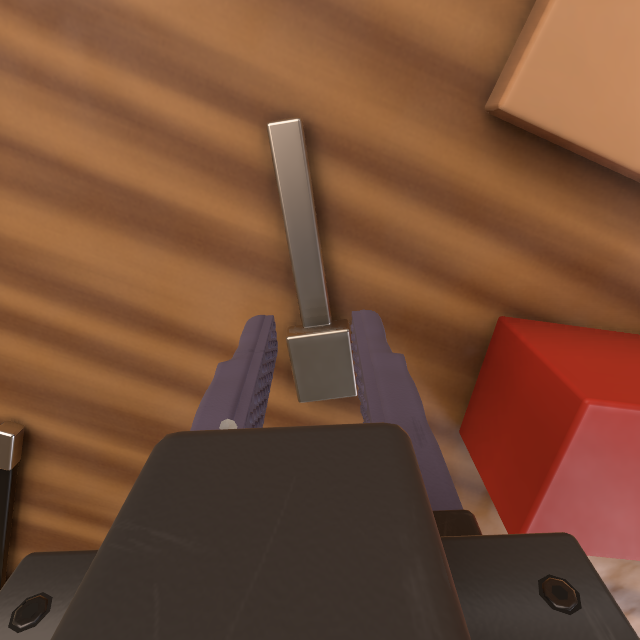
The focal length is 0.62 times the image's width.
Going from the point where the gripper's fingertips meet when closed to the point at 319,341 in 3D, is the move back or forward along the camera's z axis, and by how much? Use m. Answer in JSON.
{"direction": "forward", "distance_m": 0.042}

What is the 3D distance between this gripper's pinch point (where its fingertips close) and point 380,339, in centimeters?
3.7

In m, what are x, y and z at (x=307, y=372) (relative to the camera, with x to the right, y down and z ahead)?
(-0.007, 0.028, 0.218)

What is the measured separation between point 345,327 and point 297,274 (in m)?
0.037

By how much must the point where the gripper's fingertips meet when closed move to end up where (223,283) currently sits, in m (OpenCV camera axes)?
(-0.048, -0.024, 0.045)

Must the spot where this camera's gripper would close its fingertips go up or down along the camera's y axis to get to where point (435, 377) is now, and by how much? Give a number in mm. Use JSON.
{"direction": "down", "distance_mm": 29}

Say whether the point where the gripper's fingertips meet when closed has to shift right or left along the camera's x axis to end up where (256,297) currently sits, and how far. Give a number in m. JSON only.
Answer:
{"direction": "left", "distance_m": 0.031}

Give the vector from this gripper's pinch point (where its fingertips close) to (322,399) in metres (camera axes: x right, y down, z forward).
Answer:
(0.004, 0.039, 0.056)

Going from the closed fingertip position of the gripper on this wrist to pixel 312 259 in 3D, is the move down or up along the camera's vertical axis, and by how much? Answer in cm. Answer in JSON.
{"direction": "up", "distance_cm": 3.4}

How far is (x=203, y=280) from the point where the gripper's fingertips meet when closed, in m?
0.078

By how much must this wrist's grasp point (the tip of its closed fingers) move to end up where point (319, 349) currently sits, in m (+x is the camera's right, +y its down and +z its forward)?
(0.002, 0.011, 0.044)

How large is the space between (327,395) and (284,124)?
0.136m

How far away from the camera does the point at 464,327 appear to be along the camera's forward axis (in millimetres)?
224

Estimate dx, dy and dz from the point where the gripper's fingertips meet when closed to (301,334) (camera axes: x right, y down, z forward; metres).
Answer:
(-0.007, 0.003, 0.042)

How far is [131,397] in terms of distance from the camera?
0.794 ft

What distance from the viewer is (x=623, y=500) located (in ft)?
0.550

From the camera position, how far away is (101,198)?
0.644 ft

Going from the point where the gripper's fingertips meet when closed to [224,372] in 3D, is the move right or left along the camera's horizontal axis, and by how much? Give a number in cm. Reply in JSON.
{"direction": "left", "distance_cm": 2.7}

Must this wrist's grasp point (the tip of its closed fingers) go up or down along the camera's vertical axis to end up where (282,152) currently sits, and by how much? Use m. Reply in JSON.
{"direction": "up", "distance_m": 0.079}
